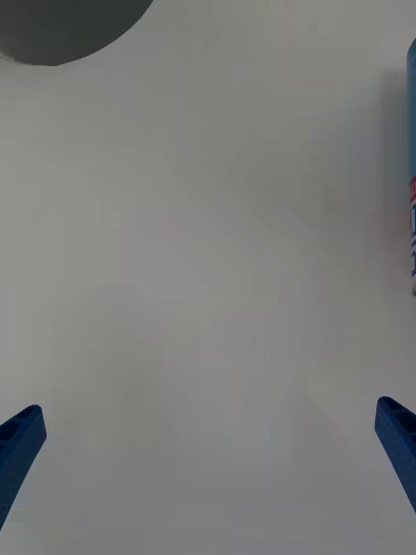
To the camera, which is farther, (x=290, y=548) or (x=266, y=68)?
(x=266, y=68)

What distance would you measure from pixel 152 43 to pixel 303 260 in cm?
19.2

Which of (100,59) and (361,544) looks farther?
(100,59)

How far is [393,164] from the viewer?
24.2 centimetres

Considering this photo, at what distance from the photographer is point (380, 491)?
19.2 centimetres

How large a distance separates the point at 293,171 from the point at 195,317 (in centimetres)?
10.0

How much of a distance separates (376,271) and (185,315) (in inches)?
4.04

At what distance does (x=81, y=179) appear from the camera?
292 mm

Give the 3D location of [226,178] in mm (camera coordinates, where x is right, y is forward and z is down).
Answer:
(11, 266, -59)

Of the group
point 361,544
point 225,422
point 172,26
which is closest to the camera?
point 361,544

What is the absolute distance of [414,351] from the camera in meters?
0.208

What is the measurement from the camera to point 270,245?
0.806 ft

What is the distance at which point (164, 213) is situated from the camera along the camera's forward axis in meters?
0.269

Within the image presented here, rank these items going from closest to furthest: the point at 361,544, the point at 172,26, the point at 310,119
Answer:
the point at 361,544
the point at 310,119
the point at 172,26

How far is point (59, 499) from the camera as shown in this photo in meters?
0.231

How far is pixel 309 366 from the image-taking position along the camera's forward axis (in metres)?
0.218

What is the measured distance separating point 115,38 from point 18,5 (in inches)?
2.60

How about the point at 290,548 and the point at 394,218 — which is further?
the point at 394,218

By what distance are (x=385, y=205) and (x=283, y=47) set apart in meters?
0.128

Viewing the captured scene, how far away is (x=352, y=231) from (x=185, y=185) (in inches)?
4.02

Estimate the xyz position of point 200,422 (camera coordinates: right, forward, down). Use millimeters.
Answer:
(-4, 224, 73)

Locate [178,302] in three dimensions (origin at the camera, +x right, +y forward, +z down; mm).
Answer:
(-16, 249, 14)

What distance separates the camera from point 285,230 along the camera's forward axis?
246mm
